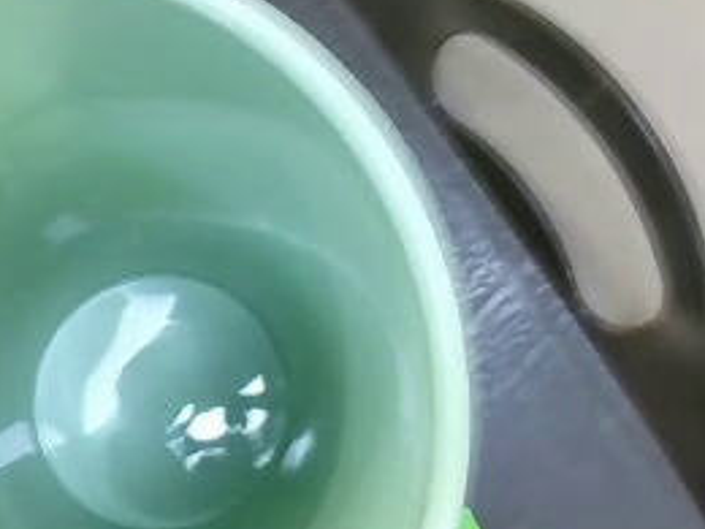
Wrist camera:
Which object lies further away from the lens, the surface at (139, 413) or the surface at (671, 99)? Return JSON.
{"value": "surface at (671, 99)"}
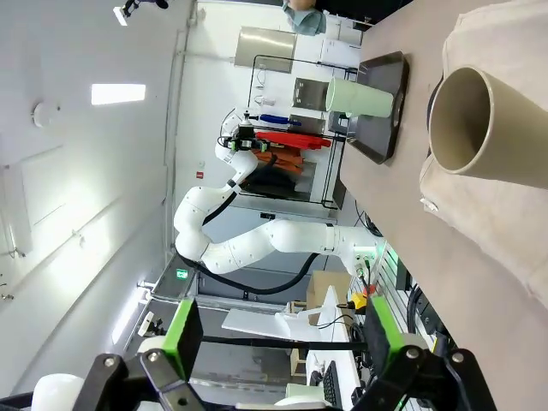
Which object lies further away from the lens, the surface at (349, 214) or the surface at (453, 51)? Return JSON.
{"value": "surface at (349, 214)"}
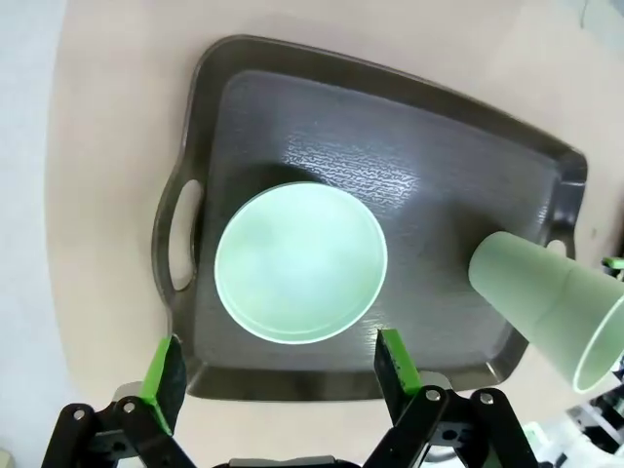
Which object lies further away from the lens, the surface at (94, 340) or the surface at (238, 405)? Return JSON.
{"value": "surface at (238, 405)"}
